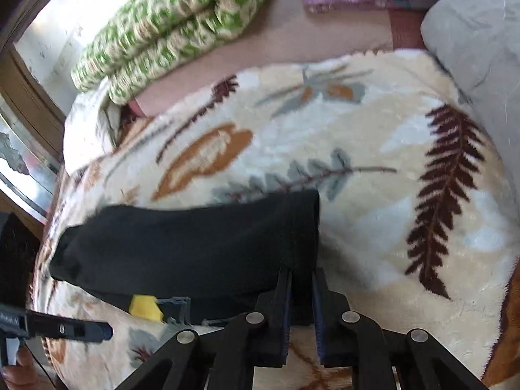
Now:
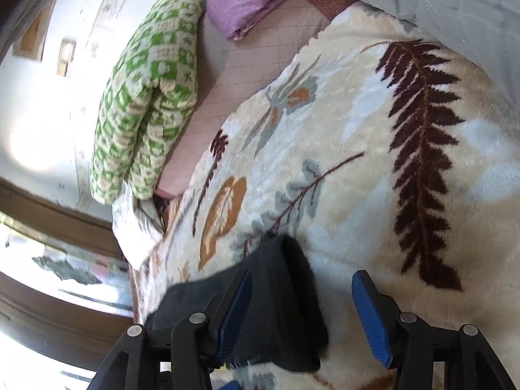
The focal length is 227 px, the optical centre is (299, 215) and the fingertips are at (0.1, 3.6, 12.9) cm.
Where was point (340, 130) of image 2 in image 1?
[379, 142]
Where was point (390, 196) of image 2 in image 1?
[410, 213]
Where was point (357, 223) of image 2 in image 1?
[375, 221]
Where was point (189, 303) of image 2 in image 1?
[134, 232]
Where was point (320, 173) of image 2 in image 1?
[350, 166]
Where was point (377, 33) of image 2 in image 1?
[434, 87]
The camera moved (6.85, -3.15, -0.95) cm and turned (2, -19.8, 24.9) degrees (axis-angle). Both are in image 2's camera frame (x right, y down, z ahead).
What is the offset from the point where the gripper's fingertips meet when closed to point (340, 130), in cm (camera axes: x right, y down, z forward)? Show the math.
In image 1: (379, 142)
Lens distortion: small
Without the rotation = (379, 142) rotated by (-2, 19.8, -24.9) degrees = (432, 89)
Shift in x = 432 - 340 = 92 px
Pixels from centre = 432 - 299 = 133 px
Depth = (focal length · move right - pixels from centre · move ahead) / shift = (227 · 6.85 - 133 · (-0.95)) / 92 = (1554.95 - (-126.35)) / 92 = 1681.3 / 92 = 18.3 cm
Right of the camera ≈ 3.5 cm
Down from the camera ≈ -7.3 cm
Offset = (right, down, depth) - fingertips = (3.5, -7.3, 18.3) - (0.1, 3.6, 12.9) = (3.4, -10.9, 5.4) cm
If I closed now, would that point be between the fingertips? no
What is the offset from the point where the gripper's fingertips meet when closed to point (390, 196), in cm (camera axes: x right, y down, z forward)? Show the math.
In image 1: (410, 213)
Lens distortion: small
Without the rotation = (410, 213) rotated by (-2, 19.8, -24.9) degrees = (515, 142)
Shift in x = 515 - 390 = 125 px
Pixels from centre = 515 - 299 = 216 px
Depth = (focal length · move right - pixels from centre · move ahead) / shift = (227 · 6.85 - 216 · (-0.95)) / 125 = (1554.95 - (-205.2)) / 125 = 1760.15 / 125 = 14.1 cm
Right of the camera ≈ 6.0 cm
Down from the camera ≈ -1.3 cm
Offset = (right, down, depth) - fingertips = (6.0, -1.3, 14.1) - (0.1, 3.6, 12.9) = (5.9, -4.9, 1.2) cm
If I closed now, would that point be between the fingertips? no
